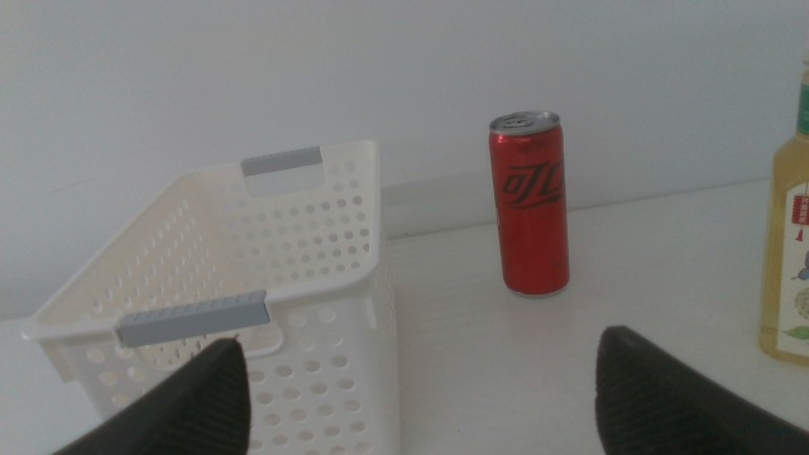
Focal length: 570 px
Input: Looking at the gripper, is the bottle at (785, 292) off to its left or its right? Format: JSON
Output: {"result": "right"}
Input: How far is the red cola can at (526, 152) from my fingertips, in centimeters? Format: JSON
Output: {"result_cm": 33.9}
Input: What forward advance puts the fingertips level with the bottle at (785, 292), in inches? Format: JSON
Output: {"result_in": 8.5}
